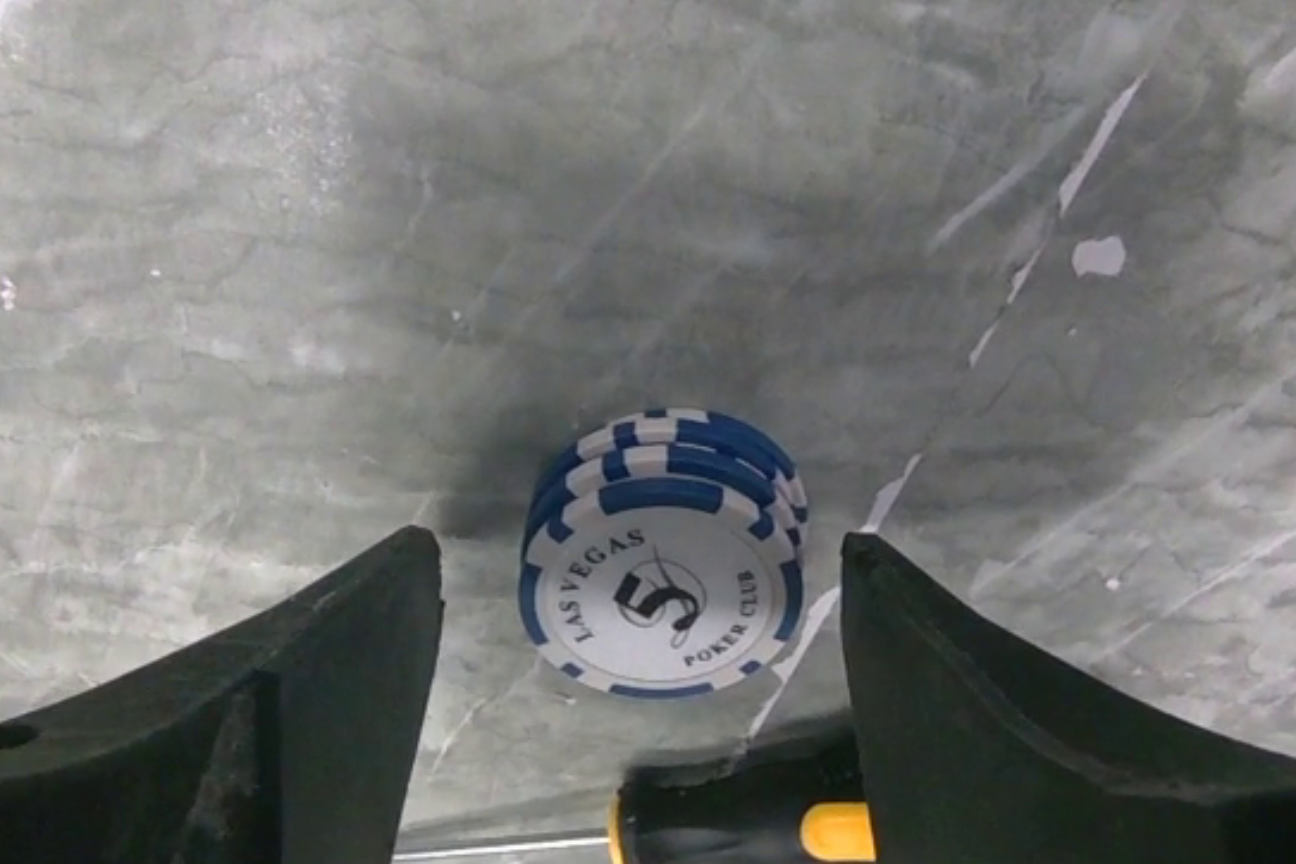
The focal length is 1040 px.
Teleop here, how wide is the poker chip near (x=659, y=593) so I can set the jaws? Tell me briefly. 37 mm, roughly.
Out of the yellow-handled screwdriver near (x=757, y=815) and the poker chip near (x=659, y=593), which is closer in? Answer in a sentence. The poker chip is closer to the camera.
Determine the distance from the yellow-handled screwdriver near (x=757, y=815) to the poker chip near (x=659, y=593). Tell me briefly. Just about 63 mm.
